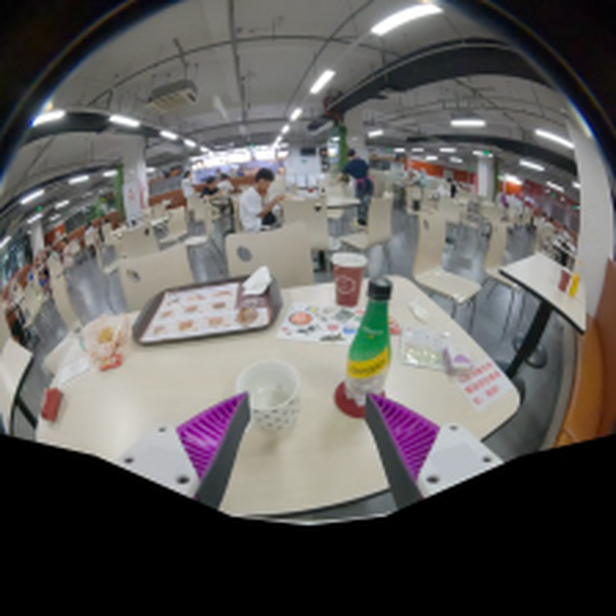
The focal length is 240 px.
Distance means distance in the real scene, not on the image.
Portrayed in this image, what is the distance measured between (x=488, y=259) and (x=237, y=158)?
7479mm

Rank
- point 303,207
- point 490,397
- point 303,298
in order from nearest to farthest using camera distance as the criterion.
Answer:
point 490,397 < point 303,298 < point 303,207

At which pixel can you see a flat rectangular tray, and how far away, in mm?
[207,312], 617 mm

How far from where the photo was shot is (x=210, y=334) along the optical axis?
1.729 ft

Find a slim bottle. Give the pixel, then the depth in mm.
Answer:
(367, 350), 307 mm

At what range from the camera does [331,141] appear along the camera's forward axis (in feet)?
19.555

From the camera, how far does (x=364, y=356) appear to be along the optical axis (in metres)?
0.311

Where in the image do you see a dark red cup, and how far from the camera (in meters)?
[350, 281], 0.588 meters

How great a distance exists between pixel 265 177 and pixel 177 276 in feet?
6.358

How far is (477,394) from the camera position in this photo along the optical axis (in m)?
0.353

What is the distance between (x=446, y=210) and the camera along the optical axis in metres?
3.007

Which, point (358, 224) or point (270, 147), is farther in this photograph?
point (270, 147)

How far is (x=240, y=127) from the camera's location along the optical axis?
5.605m

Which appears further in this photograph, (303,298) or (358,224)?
(358,224)

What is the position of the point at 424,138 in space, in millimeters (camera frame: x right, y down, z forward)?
(3809, -5538, 5714)

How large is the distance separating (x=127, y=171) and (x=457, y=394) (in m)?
7.853

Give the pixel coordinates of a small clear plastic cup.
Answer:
[273, 402]

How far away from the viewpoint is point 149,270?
818 mm

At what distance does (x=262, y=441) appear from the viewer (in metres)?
0.319

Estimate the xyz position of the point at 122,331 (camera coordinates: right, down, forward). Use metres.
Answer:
(-0.496, 0.065, 0.488)

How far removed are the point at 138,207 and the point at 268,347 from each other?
7.225 meters
